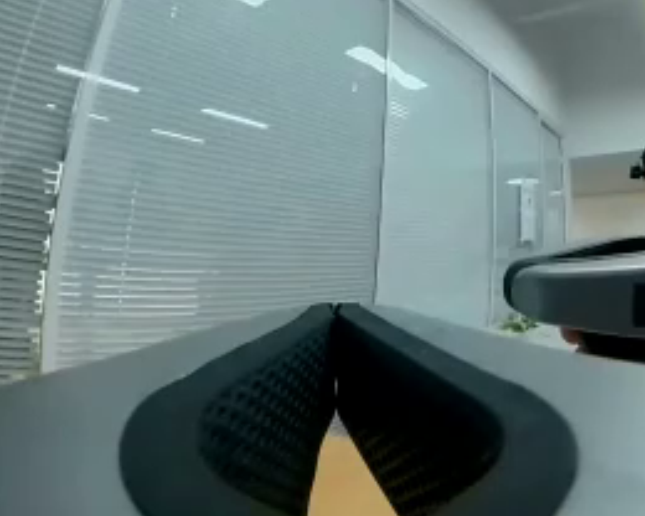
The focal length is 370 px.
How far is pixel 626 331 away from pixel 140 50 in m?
1.163

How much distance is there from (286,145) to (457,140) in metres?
1.261

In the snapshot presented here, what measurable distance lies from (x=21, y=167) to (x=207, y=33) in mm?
673

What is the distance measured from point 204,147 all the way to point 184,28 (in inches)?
15.01

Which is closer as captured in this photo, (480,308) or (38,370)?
(38,370)

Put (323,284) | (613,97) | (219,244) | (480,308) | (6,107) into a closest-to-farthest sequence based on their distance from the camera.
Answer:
(6,107) → (219,244) → (323,284) → (480,308) → (613,97)

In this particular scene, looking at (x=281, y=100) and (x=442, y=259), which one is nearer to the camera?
(x=281, y=100)

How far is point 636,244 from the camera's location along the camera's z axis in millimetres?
177

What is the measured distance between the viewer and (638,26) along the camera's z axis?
9.017 feet

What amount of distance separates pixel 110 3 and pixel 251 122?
579mm

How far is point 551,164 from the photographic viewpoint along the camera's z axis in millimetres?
3331

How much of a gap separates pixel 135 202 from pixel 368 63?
113.9 centimetres

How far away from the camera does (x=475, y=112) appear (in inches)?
85.86

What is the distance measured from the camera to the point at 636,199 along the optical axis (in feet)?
11.555

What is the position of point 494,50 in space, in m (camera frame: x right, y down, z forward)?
(1.347, -1.504, 2.372)

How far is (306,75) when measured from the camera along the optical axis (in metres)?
1.281

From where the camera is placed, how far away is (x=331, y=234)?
1.485 m

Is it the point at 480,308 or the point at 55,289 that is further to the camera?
the point at 480,308

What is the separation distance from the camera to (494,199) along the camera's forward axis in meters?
2.467

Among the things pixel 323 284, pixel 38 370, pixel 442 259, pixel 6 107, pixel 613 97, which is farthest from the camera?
pixel 613 97

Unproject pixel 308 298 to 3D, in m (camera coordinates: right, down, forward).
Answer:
(-0.051, 0.154, 1.457)

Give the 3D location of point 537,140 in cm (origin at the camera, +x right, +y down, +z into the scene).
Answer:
(198.0, -96.9, 301.5)

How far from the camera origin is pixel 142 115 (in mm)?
941
